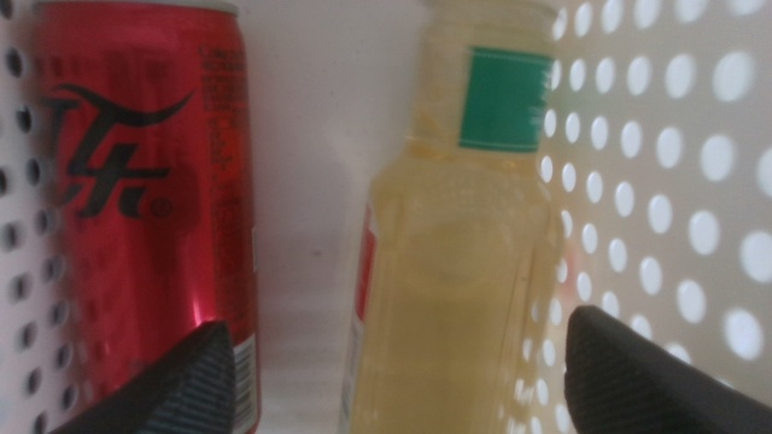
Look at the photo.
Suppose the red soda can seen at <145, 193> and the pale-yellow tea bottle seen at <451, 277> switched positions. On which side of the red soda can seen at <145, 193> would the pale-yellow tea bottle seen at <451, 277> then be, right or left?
left
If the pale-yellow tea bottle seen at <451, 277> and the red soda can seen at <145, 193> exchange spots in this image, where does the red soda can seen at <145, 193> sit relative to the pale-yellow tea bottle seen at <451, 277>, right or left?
right
